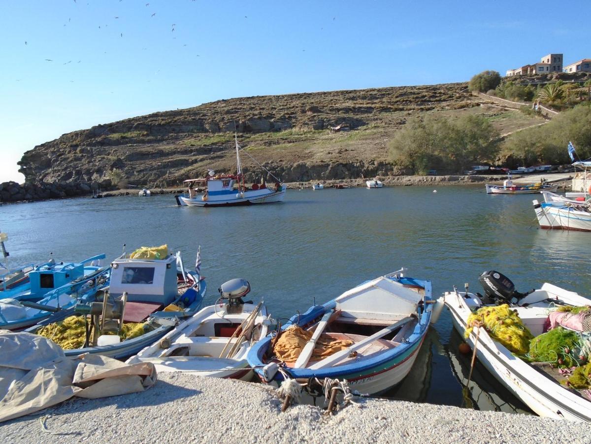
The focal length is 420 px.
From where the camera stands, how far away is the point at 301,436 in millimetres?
4992

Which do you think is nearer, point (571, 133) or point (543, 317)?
point (543, 317)

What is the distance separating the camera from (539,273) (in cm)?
1670

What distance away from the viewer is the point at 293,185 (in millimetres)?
72188

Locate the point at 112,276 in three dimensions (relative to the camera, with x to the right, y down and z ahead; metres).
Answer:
(-5.07, 1.51, 11.62)

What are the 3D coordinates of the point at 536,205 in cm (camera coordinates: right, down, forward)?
(1517, -104, 2638)

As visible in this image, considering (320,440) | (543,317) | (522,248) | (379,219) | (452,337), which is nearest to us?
(320,440)

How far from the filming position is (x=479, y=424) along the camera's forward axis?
520 cm

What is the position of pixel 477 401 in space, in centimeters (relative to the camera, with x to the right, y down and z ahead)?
(352, 346, 809)

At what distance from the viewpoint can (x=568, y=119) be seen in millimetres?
62625

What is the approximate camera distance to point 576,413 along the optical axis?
19.5 ft

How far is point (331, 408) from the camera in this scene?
5668mm

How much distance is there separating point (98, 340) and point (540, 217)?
85.6 ft

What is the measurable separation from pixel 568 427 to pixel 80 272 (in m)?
13.7

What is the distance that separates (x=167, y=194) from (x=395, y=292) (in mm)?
68186

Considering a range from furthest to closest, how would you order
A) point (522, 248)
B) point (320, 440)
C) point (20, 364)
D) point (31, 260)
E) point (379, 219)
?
1. point (379, 219)
2. point (31, 260)
3. point (522, 248)
4. point (20, 364)
5. point (320, 440)

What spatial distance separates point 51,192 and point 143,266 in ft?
254

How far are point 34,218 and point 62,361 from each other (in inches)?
1958

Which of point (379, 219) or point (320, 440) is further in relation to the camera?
point (379, 219)

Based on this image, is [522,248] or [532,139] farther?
[532,139]

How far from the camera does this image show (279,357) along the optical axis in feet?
25.7

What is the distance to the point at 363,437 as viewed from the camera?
16.3 feet

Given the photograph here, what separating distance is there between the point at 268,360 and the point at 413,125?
224ft
